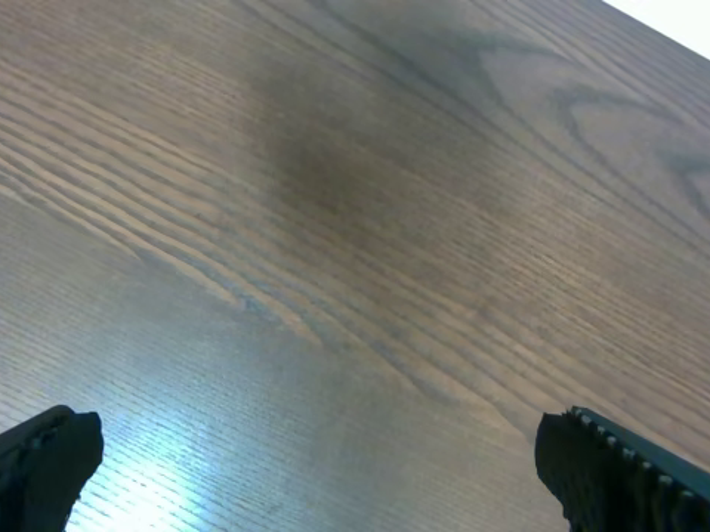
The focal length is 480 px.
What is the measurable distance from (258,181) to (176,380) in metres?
0.146

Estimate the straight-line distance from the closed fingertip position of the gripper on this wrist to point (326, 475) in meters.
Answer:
0.248

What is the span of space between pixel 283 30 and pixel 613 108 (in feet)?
0.876

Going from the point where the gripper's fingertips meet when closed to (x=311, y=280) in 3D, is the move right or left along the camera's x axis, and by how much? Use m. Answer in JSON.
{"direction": "left", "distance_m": 0.023}

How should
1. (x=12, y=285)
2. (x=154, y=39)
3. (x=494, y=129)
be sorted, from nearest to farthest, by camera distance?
1. (x=12, y=285)
2. (x=154, y=39)
3. (x=494, y=129)

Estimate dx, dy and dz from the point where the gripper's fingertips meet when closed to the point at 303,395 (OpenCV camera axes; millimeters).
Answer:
(-27, 53, 227)

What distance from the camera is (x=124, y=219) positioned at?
0.312 metres

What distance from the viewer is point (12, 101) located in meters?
0.307

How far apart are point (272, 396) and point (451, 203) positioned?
7.41 inches

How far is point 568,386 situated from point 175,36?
0.381 m

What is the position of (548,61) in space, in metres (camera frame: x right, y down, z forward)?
(0.152, -0.162, 0.390)

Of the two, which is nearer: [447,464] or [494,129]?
[447,464]

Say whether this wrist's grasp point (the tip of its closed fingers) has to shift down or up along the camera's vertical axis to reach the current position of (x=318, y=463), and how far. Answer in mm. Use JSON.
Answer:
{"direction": "down", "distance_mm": 98}

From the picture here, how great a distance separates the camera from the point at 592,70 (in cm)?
39.7

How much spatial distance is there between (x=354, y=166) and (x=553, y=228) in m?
0.159

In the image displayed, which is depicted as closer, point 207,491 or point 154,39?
point 207,491

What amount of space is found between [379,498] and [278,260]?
0.175 metres

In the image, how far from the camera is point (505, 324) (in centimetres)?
35.7

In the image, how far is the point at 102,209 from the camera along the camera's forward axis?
31.0cm

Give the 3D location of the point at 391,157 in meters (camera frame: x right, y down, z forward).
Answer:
(0.026, -0.079, 0.355)

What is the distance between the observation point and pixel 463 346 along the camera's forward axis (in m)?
0.348

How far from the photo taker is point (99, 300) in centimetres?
30.3

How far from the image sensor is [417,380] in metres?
0.339

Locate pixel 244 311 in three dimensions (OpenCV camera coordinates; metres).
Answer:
(-0.075, 0.030, 0.321)

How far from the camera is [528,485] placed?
0.346 meters

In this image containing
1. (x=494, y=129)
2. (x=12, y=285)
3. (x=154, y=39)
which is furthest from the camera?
(x=494, y=129)

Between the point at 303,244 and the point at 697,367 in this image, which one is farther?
the point at 697,367
